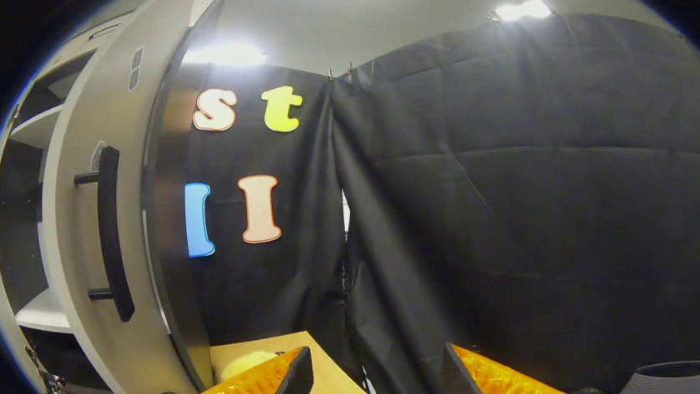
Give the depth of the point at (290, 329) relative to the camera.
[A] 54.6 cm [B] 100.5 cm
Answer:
B
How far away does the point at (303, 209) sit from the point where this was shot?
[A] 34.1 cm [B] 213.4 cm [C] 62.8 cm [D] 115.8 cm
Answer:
D
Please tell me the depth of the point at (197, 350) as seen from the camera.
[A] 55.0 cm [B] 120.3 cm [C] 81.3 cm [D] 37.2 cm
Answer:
D
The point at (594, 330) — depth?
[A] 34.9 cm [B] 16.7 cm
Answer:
A
